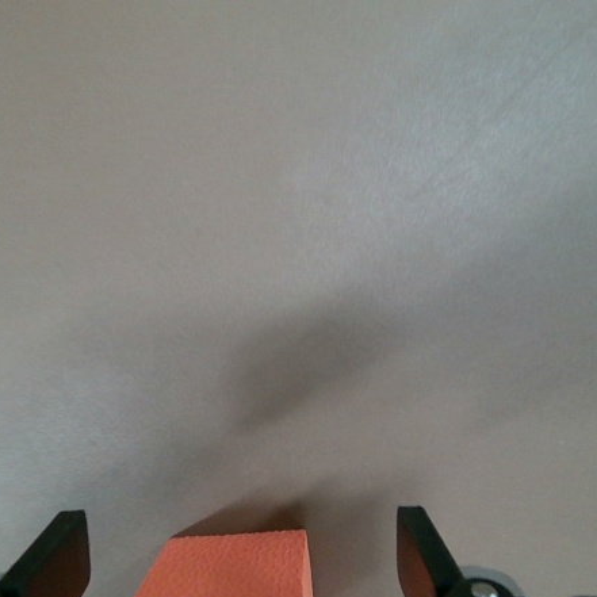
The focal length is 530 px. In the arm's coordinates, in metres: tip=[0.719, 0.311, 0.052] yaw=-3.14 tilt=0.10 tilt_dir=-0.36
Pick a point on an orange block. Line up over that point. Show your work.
Orange block: pixel (228, 592)
Spot straight below the gripper: (263, 460)
Gap right in the image ≈ -0.008 m
Gap up in the image ≈ -0.033 m
Image right, in the arm's axes = (cos(yaw), sin(yaw)) = (cos(-3.14), sin(-3.14)) = (-1.000, -0.002)
Image up, in the arm's axes = (-sin(yaw), cos(yaw)) = (0.002, -1.000)
Move = gap right × image right + gap up × image up = -0.008 × (-1.000, -0.002) + (-0.033) × (0.002, -1.000) = (0.008, 0.033) m
New position = tip + move = (0.719, 0.311) + (0.008, 0.033) = (0.727, 0.344) m
Distance to move = √(0.008² + 0.033²) = 0.034 m
Lined up to begin with (within 0.02 m)? 0.034 ≥ 0.02, so no
